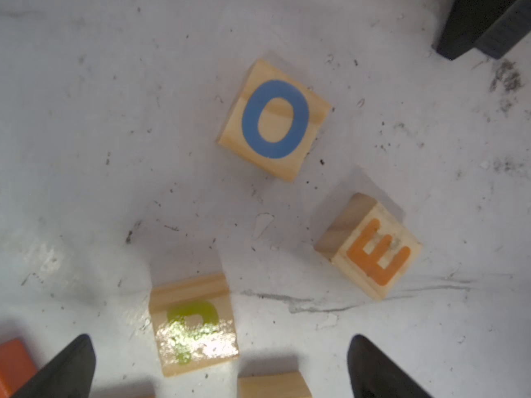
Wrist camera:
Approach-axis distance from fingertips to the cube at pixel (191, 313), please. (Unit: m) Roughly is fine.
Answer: ~0.01 m
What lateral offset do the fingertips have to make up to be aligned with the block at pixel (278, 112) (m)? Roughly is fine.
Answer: 0.02 m right
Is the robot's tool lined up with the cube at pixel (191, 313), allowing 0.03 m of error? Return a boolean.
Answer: true
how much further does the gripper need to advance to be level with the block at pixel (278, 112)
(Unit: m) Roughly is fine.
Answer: ~0.03 m
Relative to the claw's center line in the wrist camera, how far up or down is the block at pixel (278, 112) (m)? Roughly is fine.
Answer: 0.07 m up
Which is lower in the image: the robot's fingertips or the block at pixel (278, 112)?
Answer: the robot's fingertips
